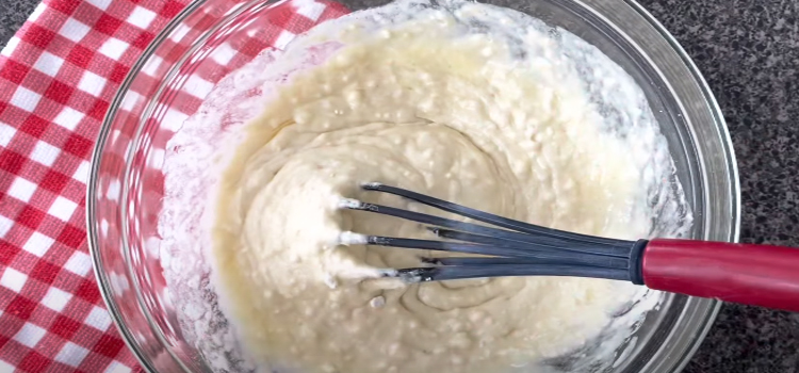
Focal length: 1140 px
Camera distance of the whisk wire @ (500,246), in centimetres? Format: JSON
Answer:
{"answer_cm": 43.5}
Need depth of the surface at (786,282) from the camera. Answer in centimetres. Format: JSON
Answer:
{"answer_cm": 36.7}
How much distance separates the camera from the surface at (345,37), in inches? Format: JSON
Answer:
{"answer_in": 19.4}
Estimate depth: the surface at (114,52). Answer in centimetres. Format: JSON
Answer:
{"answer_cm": 51.2}
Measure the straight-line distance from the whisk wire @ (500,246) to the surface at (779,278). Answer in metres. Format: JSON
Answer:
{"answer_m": 0.107}
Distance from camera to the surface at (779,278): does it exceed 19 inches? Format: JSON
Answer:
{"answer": false}
